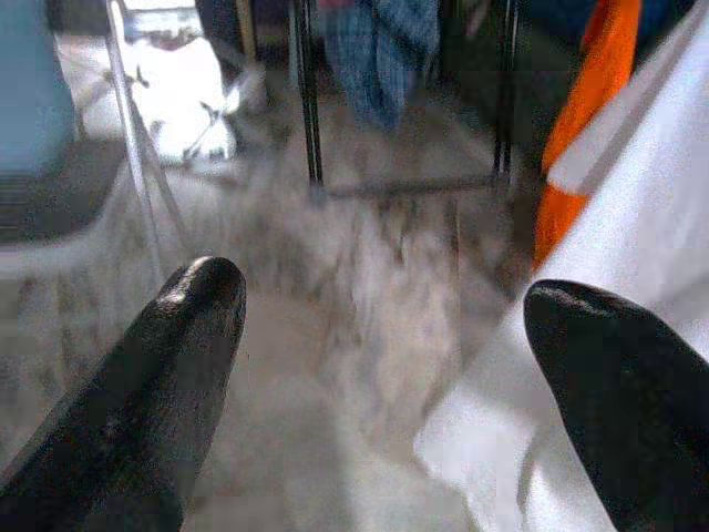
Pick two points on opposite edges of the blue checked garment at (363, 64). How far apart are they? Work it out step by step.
True size ≈ 14.9 cm
Edge pixels: (330, 64), (423, 64)
Size in pixels = 423 - 330 = 93 px
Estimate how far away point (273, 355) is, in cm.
91.0
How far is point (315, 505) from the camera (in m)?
0.724
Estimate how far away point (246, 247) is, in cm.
112.4
